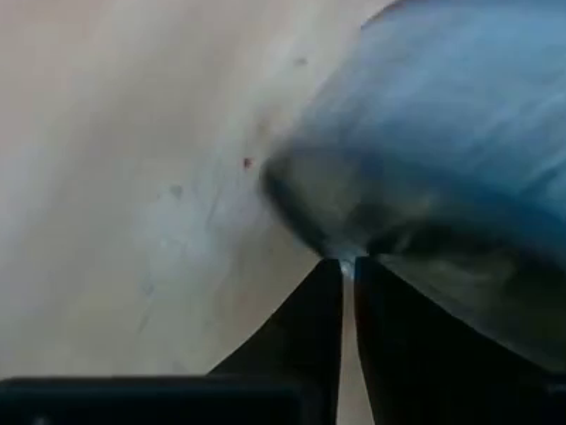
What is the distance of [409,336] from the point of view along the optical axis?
68 millimetres

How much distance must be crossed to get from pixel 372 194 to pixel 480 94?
0.138ft

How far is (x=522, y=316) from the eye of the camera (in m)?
0.126

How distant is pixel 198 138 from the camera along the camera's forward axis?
0.125 meters

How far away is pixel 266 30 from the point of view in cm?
12.9

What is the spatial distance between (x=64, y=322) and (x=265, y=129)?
71mm

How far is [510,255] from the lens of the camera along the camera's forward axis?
12.5cm

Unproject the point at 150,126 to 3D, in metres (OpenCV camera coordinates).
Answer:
(-0.035, -0.023, 0.125)

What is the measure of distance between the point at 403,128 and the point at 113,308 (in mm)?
90

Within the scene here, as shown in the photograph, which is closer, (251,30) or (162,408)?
(162,408)

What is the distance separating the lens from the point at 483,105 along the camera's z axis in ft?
0.412

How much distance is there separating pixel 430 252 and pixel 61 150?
0.336 ft

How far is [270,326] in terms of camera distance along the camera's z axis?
0.073 meters

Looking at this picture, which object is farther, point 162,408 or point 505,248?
point 505,248

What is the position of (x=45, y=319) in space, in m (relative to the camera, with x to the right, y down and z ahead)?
(-0.059, 0.027, 0.119)

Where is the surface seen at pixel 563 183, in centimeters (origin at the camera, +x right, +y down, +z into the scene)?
(7.9, -0.8, 12.4)

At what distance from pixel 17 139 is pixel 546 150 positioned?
0.143 m

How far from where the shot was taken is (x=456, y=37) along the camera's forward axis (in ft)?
0.424

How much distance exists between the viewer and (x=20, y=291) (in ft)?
0.392

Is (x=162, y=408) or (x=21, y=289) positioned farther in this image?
(x=21, y=289)
